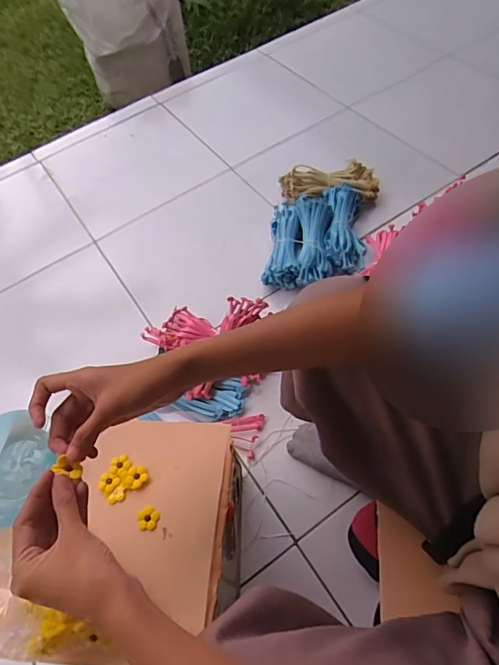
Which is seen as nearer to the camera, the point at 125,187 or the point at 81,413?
the point at 81,413

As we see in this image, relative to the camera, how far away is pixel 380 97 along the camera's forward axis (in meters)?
1.156

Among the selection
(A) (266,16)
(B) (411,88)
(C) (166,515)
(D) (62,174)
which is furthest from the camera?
(A) (266,16)

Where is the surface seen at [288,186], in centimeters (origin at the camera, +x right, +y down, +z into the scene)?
(8.9, -33.7, 100.0)

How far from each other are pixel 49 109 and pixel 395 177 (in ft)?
4.564

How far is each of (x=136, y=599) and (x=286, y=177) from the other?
88.9 cm

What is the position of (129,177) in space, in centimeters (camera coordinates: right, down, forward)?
(-37.7, -48.6, 135.7)

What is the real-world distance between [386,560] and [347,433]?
0.705 feet

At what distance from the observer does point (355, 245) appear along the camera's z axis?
88.9cm

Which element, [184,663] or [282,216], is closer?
[184,663]

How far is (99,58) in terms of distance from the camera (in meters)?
1.362

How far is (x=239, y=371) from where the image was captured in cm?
38.4

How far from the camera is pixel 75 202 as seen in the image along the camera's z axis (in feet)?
4.575

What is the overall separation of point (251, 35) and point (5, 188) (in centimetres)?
124.0

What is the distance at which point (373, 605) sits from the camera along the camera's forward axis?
0.583 metres

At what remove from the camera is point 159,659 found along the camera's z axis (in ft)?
0.917

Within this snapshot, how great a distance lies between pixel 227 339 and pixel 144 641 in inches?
8.70

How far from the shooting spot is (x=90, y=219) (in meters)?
1.455

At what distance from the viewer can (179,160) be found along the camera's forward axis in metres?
1.326

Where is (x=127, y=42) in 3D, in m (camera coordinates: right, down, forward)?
(-0.371, -0.877, 1.313)

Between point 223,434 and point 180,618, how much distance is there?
17.9cm

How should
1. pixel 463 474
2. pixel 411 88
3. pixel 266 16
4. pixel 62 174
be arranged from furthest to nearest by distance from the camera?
pixel 266 16
pixel 62 174
pixel 411 88
pixel 463 474

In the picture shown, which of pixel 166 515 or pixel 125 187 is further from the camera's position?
pixel 125 187
